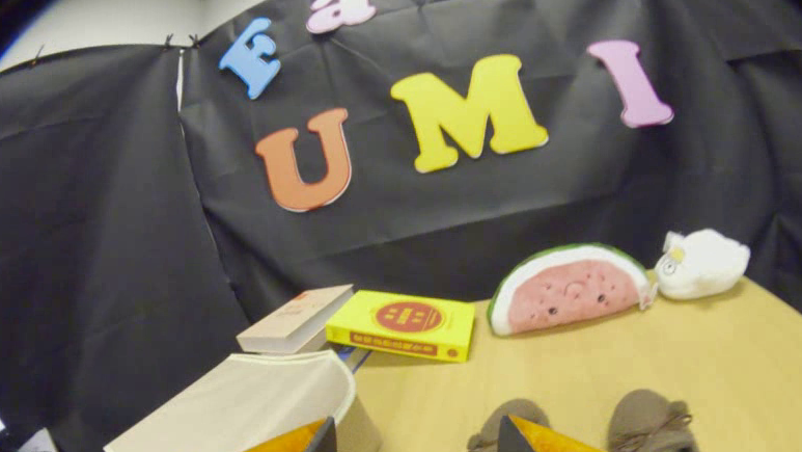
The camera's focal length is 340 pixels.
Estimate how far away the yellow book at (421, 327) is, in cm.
61.9
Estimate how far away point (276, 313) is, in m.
0.699
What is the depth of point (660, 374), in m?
0.344
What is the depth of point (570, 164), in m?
0.745
